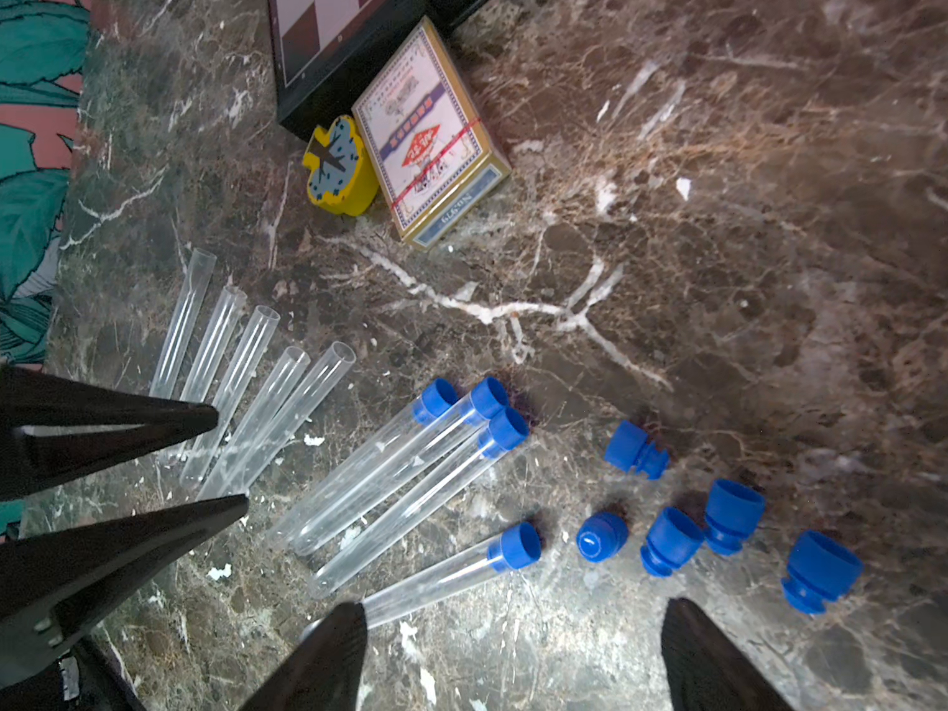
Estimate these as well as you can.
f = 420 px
From the end effector's own viewpoint, up or down to point at the dark marble? Up.
Would a 6 in advance of the TCP along its approach vector fall short of the dark marble? No.
What is the forward (approach-axis) distance from the jaw tips to the bright blue stopper @ (602, 537) in inches? Round it. 2 in.
Determine whether the bright blue stopper @ (602, 537) is positioned to the right of the gripper in the frame. Yes.
Along the gripper's pointing direction, how far is the fingertip plane from the tube @ (506, 431) in inches? Round it. 3 in.
Looking at the image, is the dark marble situated on the gripper's left or right? Right.
